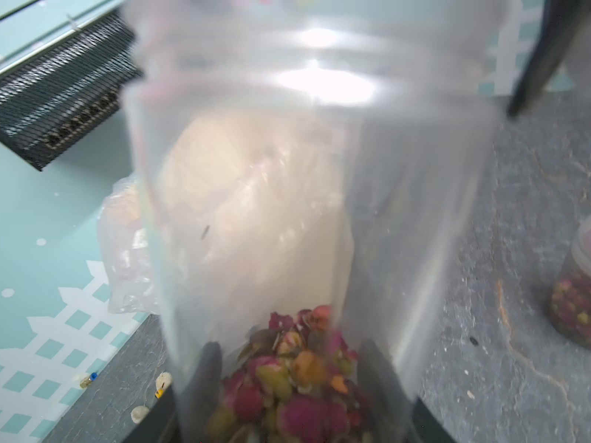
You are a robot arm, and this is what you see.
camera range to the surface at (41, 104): 0.286m
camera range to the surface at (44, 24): 0.383m
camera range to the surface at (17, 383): 0.439m
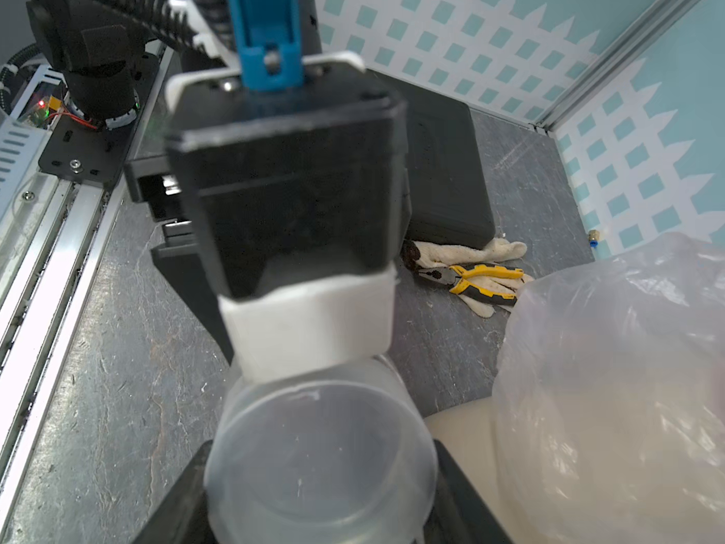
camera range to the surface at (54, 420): 0.253m
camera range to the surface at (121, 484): 0.257m
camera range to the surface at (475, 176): 0.491m
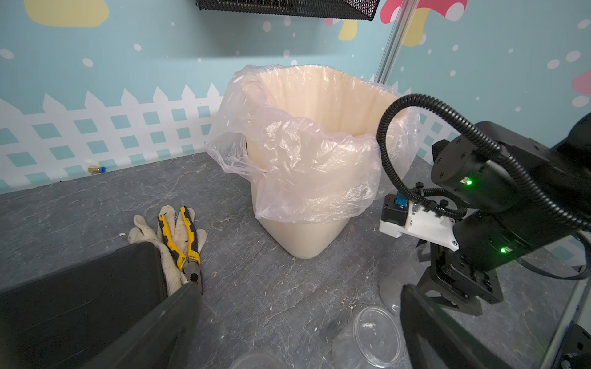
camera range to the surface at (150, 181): 0.479m
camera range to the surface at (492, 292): 0.217m
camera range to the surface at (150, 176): 0.491m
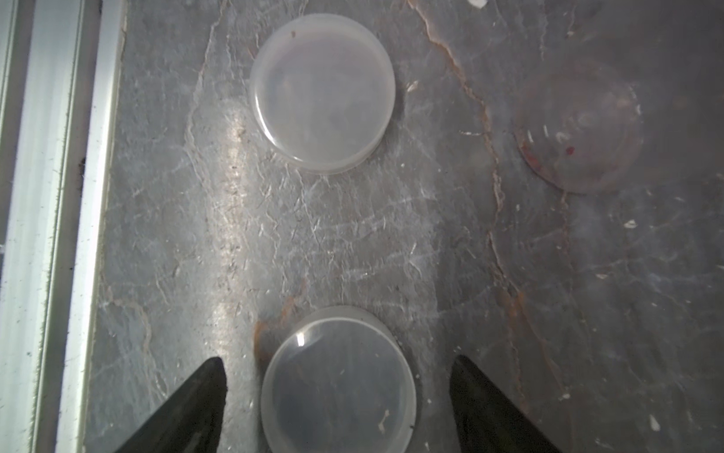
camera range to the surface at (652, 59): 0.132m
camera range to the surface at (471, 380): 0.091m
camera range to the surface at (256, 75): 0.109m
